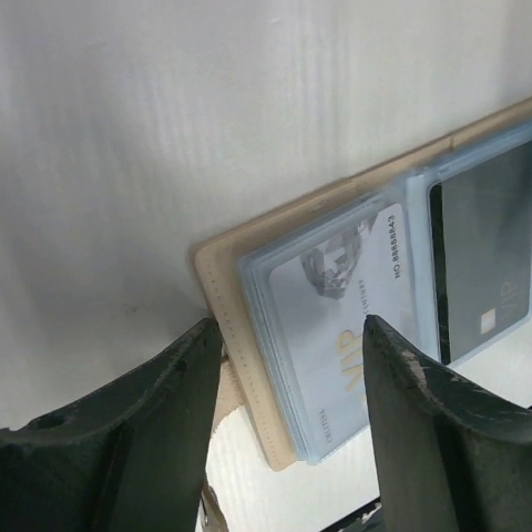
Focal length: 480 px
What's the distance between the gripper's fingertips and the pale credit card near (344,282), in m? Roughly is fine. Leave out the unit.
0.03
